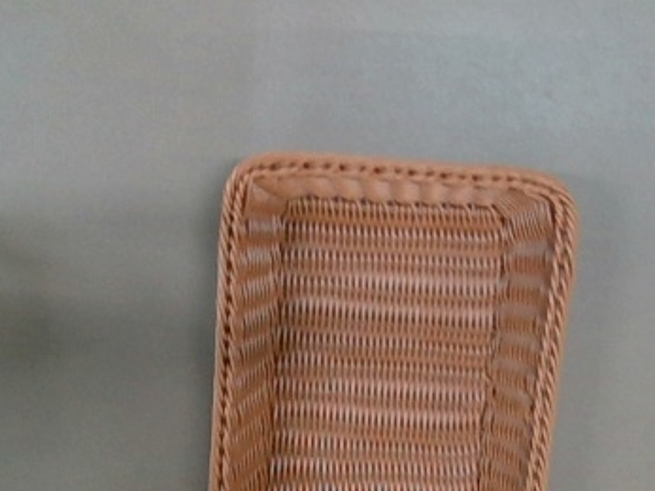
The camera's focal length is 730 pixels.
> Is the spot at pixel <646, 474> farther from the camera than the spot at pixel <369, 172>? Write 1 for yes and 0 for no.
1
> I'd like the distance from the camera to the basket located at <393, 376>. Measure in millimetres.
573
> Could you estimate how far the spot at pixel <17, 163> is from the camera? Measure in millimetres.
567
